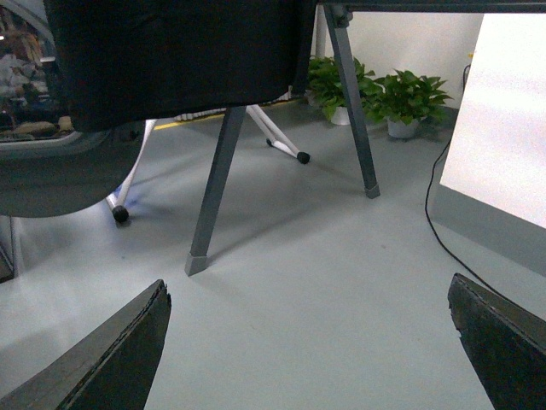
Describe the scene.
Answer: This is a low view across a smooth grey floor, with the legs of a dark metal frame standing in the middle. Leafy green potted plants sit in the background, and a thin black cable runs along the floor on the right. Dark gripper fingers show at the lower left and right edges.
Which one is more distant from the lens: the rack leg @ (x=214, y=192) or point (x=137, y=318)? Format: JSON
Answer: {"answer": "rack leg @ (x=214, y=192)"}
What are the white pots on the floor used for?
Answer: They are used to hold growing plants.
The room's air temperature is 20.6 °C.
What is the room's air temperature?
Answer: 20.6 °C
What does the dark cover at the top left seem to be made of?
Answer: It seems to be made of black fabric.
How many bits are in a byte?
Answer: Eight bits
